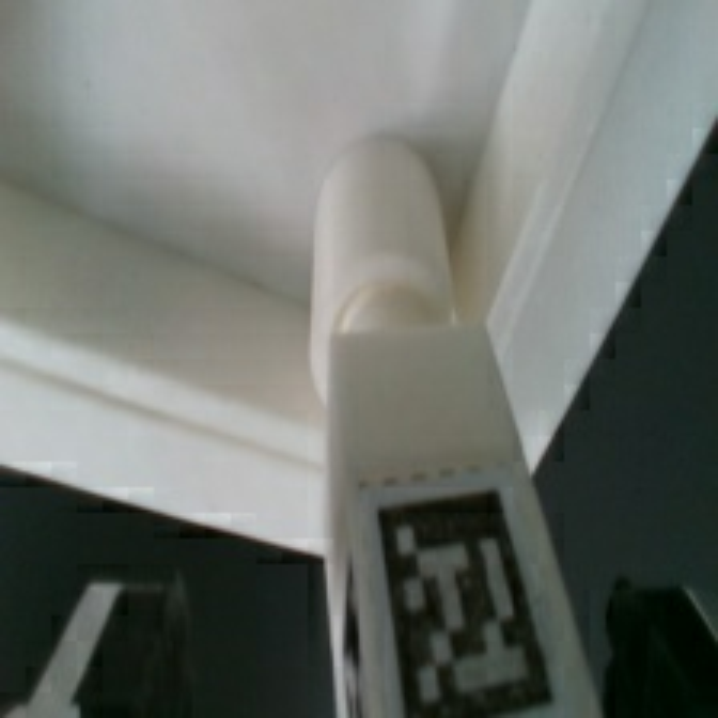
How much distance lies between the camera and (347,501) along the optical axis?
2.96 inches

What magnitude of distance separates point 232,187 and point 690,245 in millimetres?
122

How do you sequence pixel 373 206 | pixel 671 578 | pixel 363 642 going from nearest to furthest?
pixel 363 642 < pixel 373 206 < pixel 671 578

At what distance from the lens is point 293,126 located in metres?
0.114

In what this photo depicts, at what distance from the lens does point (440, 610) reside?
68 mm

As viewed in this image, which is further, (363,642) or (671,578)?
(671,578)

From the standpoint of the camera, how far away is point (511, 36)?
10.7cm

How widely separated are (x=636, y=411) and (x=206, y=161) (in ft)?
0.452

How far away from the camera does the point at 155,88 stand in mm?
110

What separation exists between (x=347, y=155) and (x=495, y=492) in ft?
0.191

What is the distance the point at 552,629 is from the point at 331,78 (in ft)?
0.248

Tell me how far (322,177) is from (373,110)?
15mm

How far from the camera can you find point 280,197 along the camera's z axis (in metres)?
0.121

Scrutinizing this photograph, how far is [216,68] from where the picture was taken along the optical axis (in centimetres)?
10.8

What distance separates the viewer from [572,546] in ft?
0.636

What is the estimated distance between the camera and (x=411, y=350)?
88mm

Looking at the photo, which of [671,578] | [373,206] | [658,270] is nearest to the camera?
[373,206]

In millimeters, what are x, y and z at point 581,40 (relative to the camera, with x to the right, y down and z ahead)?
(37, -30, 87)

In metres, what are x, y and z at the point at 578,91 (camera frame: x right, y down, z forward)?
(0.037, -0.025, 0.087)

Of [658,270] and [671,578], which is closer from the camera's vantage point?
[658,270]

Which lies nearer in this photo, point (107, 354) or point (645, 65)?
point (645, 65)

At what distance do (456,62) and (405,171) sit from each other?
0.017 metres

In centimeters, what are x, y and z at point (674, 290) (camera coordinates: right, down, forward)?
(8.8, -1.0, 14.4)
